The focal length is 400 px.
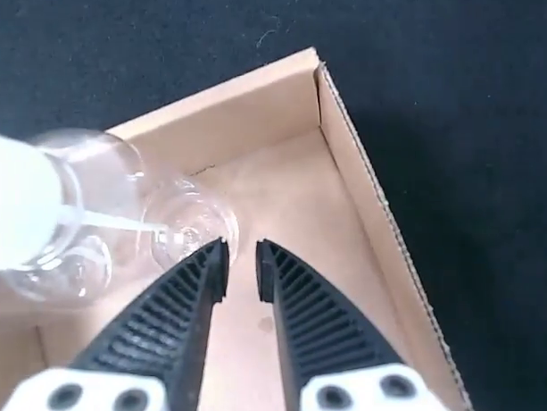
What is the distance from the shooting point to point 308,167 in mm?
163

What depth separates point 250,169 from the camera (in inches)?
6.55

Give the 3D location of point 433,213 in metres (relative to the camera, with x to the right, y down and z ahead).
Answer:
(0.060, 0.003, 0.154)

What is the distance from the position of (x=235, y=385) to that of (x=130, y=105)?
0.127 m

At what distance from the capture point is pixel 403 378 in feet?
0.259

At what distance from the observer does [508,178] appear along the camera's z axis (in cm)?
15.0

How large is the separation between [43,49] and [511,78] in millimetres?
205

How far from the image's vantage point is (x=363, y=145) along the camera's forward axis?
161 mm

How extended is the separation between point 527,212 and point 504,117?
0.036 m

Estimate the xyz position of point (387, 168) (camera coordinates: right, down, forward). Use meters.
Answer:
(0.044, -0.014, 0.158)

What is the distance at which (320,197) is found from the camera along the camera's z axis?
0.161 metres

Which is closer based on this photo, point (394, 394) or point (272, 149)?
point (394, 394)

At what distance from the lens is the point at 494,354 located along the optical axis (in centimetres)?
14.6

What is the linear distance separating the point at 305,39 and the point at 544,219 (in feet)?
0.375

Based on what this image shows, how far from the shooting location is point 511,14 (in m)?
0.156

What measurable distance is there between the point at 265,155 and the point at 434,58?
0.076 metres

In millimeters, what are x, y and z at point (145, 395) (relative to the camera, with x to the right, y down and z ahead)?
(-23, 35, 74)

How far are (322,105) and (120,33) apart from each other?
0.107m

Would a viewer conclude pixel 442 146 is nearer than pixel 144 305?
No

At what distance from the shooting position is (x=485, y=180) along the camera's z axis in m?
0.152
